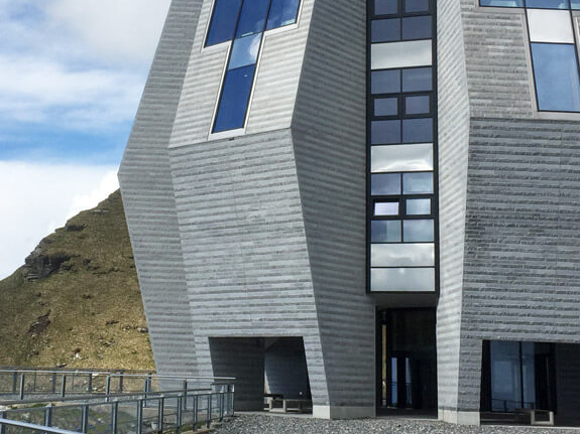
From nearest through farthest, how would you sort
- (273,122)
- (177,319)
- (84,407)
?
(84,407) → (273,122) → (177,319)

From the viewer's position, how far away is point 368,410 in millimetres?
25990

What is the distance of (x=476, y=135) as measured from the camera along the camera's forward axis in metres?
22.9

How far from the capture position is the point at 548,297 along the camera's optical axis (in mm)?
23322

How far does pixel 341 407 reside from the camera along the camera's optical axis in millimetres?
25070

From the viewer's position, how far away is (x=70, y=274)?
66.0 metres

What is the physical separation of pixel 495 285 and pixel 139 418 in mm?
11066

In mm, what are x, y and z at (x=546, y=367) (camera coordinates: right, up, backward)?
(8307, -4855, -28348)

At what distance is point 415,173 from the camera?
26.4 meters

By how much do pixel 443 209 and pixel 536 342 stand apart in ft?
17.5

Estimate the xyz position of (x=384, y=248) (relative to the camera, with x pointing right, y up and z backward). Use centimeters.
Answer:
(290, -94, -2632)

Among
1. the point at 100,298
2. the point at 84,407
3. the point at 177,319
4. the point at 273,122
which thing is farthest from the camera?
the point at 100,298

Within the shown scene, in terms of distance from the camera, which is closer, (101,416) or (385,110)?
(101,416)

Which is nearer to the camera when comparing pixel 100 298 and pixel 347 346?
pixel 347 346

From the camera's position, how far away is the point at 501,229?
2320 centimetres

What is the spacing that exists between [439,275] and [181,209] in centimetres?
821

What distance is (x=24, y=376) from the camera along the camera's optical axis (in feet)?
87.8

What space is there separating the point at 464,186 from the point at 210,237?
7.88m

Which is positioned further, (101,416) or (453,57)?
(453,57)

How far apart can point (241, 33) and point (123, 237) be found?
44.8 meters

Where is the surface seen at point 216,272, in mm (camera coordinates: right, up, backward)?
(-2276, -1694, -26150)

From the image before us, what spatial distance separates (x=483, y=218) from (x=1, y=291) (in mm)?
52993

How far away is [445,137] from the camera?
25.5m
